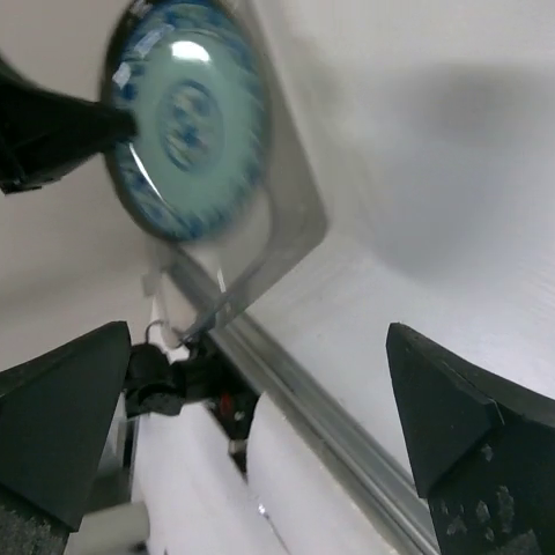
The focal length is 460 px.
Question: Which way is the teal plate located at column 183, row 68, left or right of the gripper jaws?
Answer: Left

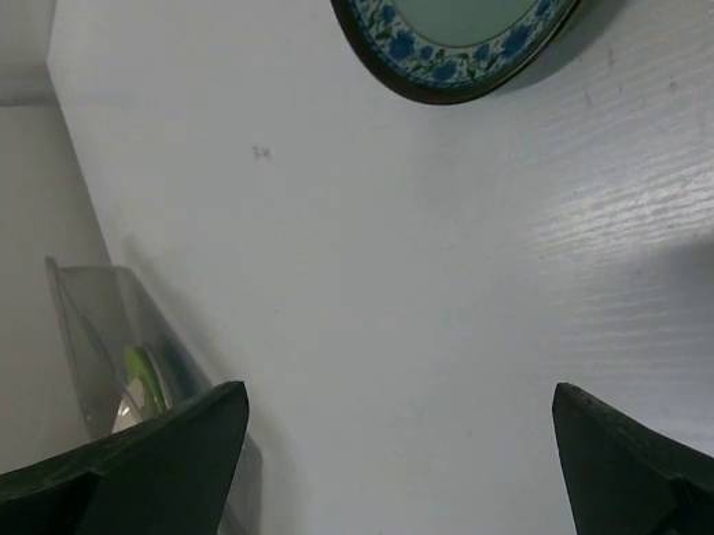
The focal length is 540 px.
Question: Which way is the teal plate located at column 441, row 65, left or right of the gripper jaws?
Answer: Right

